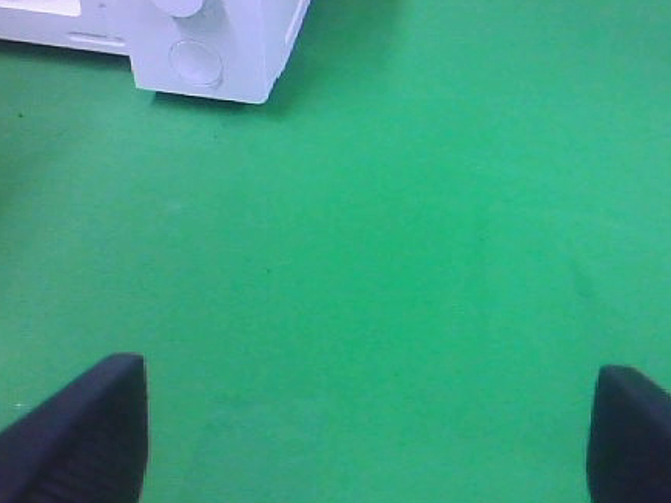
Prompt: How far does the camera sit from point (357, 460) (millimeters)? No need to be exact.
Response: 380 millimetres

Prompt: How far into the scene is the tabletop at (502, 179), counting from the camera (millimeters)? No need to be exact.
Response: 505 millimetres

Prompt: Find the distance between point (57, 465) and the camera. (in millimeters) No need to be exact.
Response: 83 millimetres

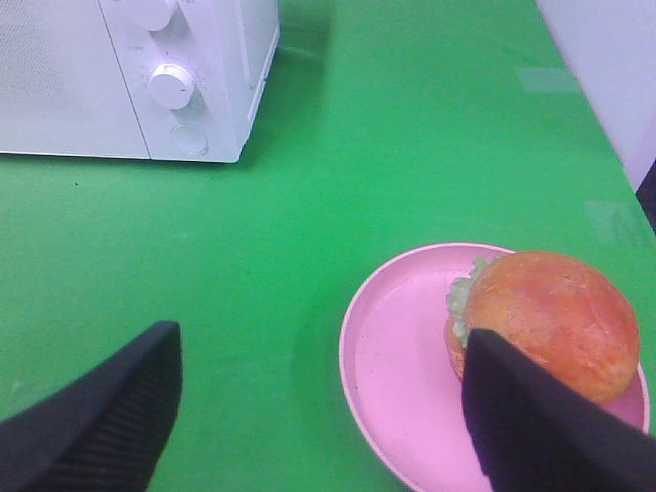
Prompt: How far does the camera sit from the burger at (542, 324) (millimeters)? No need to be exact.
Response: 295 millimetres

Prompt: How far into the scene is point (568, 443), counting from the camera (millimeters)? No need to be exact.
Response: 84 millimetres

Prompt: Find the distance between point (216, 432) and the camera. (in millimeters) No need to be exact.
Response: 352 millimetres

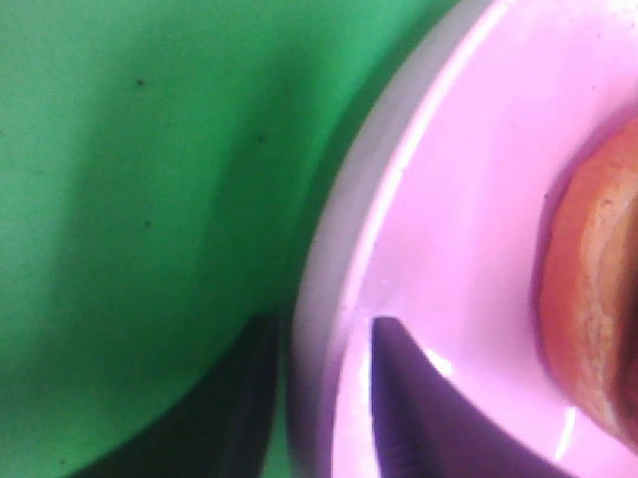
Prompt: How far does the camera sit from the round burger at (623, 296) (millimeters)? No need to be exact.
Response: 139 millimetres

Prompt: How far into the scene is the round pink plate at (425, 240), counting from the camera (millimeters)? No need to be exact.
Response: 125 millimetres

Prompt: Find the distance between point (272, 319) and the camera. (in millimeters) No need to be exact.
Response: 113 millimetres

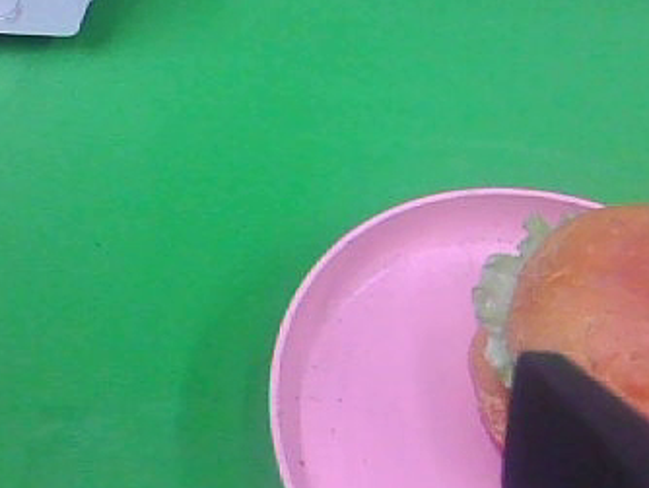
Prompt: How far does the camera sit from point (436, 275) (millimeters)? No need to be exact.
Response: 430 millimetres

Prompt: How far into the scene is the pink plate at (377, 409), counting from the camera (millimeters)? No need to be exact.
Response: 390 millimetres

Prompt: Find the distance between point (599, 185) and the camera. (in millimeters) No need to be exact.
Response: 480 millimetres

